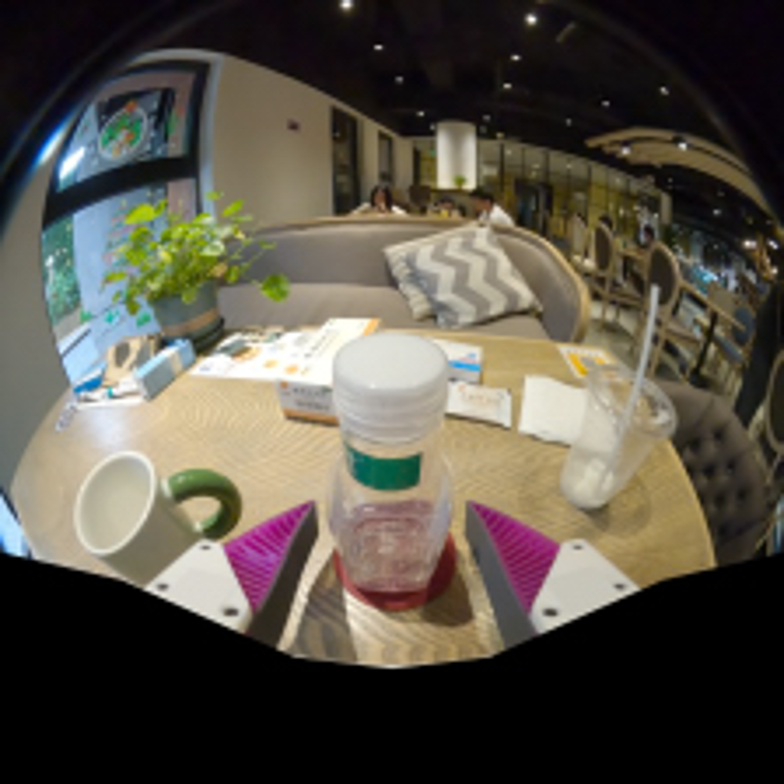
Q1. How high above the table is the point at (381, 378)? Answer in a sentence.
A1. Its height is 17 cm.

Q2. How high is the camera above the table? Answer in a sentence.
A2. The camera is at 22 cm.

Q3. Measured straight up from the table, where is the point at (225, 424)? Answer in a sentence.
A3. It's 0 cm up.

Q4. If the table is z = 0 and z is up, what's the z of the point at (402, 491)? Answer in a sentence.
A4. Its height is 12 cm.

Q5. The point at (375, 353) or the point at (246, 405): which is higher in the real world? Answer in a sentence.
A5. The point at (375, 353) is higher.

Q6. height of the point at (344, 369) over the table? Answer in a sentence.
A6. Its height is 17 cm.

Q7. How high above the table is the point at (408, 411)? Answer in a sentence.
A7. Its height is 16 cm.

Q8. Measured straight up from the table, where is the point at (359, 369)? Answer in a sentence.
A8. It's 17 cm up.

